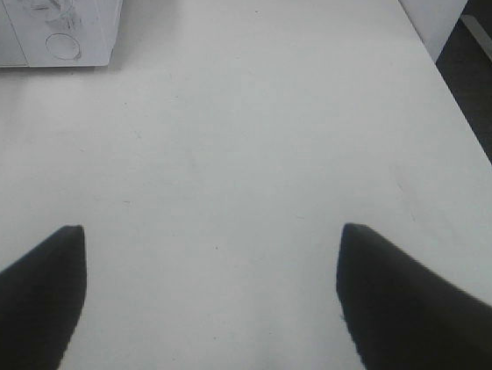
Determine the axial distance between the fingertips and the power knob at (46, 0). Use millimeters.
351
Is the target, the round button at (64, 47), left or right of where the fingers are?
left
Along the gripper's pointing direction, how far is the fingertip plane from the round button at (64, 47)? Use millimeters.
399
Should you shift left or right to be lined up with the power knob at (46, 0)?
left
